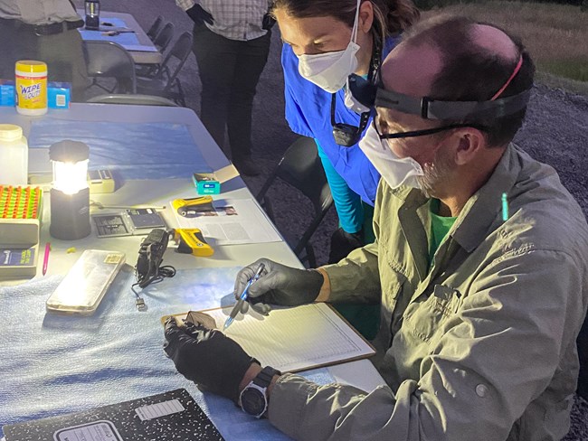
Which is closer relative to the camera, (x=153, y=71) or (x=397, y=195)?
(x=397, y=195)

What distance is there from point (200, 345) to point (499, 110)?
65cm

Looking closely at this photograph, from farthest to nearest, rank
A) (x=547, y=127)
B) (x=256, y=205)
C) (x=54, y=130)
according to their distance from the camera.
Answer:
1. (x=547, y=127)
2. (x=54, y=130)
3. (x=256, y=205)

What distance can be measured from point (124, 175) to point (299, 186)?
2.26ft

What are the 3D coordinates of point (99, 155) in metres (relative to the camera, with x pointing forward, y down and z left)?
(2.07, -0.21, 0.62)

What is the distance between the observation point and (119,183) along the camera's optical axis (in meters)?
1.91

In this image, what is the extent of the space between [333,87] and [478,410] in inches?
43.1

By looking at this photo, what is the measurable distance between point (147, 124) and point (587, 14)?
2.19 metres

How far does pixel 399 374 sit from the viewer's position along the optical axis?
4.22 ft

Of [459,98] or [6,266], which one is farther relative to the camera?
[6,266]

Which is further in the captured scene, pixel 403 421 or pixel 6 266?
pixel 6 266

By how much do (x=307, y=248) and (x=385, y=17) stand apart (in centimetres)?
106

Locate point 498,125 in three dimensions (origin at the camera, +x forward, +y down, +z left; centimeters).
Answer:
(114, -17, -36)

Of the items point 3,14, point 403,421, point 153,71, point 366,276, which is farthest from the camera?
point 153,71

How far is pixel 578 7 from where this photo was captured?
3.15m

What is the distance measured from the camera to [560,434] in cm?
121

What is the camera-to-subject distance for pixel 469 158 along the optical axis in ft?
3.86

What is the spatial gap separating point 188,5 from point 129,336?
2969mm

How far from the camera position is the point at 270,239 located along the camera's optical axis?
167cm

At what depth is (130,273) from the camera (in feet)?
4.73

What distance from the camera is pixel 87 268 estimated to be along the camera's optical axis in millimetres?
1390

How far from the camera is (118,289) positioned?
1370mm

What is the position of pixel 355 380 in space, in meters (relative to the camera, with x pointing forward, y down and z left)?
(1.17, 0.29, -0.11)
